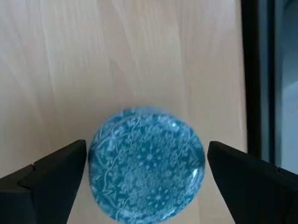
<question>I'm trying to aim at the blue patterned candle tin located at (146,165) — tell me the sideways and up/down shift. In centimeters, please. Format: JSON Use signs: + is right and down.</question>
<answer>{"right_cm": -0.1, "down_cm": 0.3}</answer>
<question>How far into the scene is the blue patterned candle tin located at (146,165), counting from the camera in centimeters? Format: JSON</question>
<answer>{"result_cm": 10.1}</answer>
